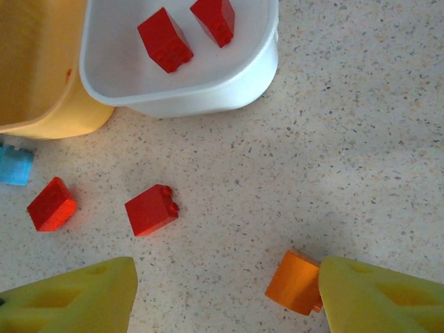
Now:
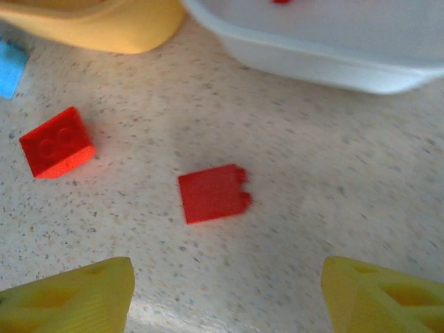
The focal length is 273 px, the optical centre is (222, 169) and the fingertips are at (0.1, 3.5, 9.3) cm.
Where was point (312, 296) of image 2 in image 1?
[236, 270]
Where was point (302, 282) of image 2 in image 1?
[227, 261]
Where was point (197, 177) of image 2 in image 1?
[136, 200]
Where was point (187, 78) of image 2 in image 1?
[127, 137]
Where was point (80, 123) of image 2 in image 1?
[62, 186]
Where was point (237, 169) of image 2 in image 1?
[162, 187]
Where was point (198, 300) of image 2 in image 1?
[158, 296]
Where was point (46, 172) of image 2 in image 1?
[44, 225]
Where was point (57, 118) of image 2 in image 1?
[47, 187]
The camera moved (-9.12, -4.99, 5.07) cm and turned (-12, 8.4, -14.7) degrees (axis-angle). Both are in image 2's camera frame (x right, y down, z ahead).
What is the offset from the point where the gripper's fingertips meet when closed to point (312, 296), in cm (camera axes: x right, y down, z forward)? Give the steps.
Match in image 1: (236, 270)
Lens distortion: small
With the camera's turn undone = (236, 270) rotated by (12, -8.4, 14.7) degrees = (179, 205)
Disparity in x = 179 − 312 = -133 px
Pixels from centre = 179 − 222 = -43 px
Depth = (focal length × move right − pixels from centre × move ahead) ÷ disparity = (273 × (-9.12) − (-43) × 5.07) ÷ (-133) = (-2489.76 − (-218.01)) ÷ (-133) = -2271.75 ÷ (-133) = 17.1 cm
Right of the camera ≈ 5.7 cm
Down from the camera ≈ 8.1 cm
From the fingertips = (right, down, depth) − fingertips = (5.7, 8.1, 17.1) − (0.1, 3.5, 9.3) = (5.6, 4.6, 7.8) cm
Between the fingers? no
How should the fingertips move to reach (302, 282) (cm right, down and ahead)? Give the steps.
Match in image 1: (227, 261)
Lens distortion: small
With the camera's turn undone = (227, 261) rotated by (12, -8.4, 14.7) degrees = (172, 195)
Disparity in x = 172 − 302 = -130 px
Pixels from centre = 172 − 222 = -50 px
Depth = (focal length × move right − pixels from centre × move ahead) ÷ disparity = (273 × (-9.12) − (-50) × 5.07) ÷ (-130) = (-2489.76 − (-253.5)) ÷ (-130) = -2236.26 ÷ (-130) = 17.2 cm
Right of the camera = (x − centre x) × depth ÷ focal length = (302 − 222) × 17.2 ÷ 273 = 5.0 cm
Down from the camera = (y − centre y) × depth ÷ focal length = (282 − 169) × 17.2 ÷ 273 = 7.1 cm
From the fingertips = (right, down, depth) − fingertips = (5.0, 7.1, 17.2) − (0.1, 3.5, 9.3) = (4.9, 3.6, 7.9) cm
Between the fingers? no
